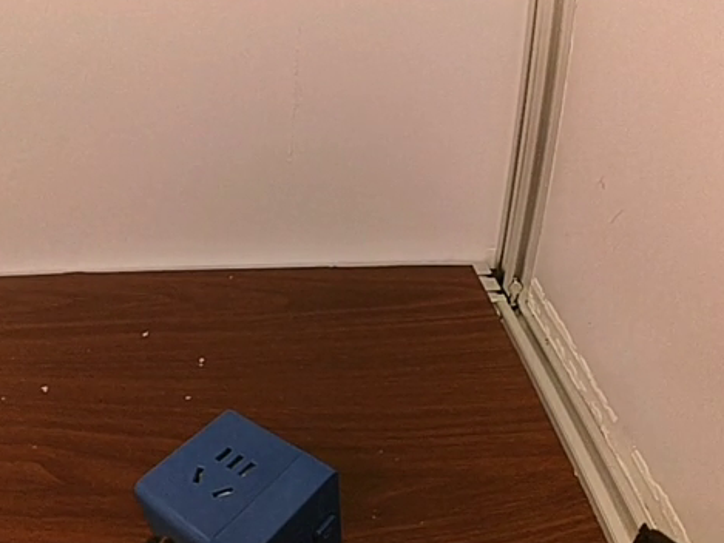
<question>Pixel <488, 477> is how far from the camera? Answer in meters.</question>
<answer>~0.257 m</answer>
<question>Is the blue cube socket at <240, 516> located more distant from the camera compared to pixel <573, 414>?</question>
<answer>nope</answer>
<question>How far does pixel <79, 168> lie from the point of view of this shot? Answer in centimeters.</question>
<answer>~42.3 cm</answer>
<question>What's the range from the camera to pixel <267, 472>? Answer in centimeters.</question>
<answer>~18.7 cm</answer>
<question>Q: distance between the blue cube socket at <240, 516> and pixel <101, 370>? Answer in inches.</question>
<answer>~8.2 in</answer>
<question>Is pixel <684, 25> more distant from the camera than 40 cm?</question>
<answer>nope</answer>
